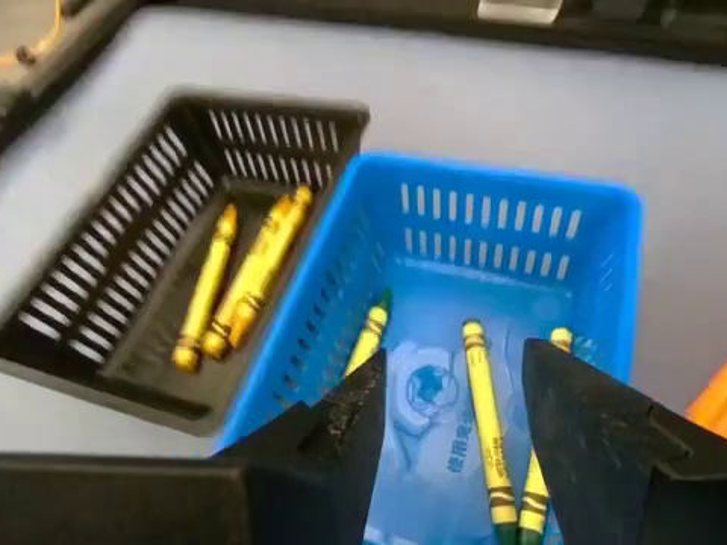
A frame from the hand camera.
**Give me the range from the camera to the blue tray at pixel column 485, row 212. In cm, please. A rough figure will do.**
20 centimeters

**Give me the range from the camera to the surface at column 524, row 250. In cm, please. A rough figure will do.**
21 centimeters

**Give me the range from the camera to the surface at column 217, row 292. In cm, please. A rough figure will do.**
25 centimeters

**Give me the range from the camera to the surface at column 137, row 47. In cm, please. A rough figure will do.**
39 centimeters

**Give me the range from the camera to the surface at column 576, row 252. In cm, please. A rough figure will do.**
20 centimeters

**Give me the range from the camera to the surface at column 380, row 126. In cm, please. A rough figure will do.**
29 centimeters

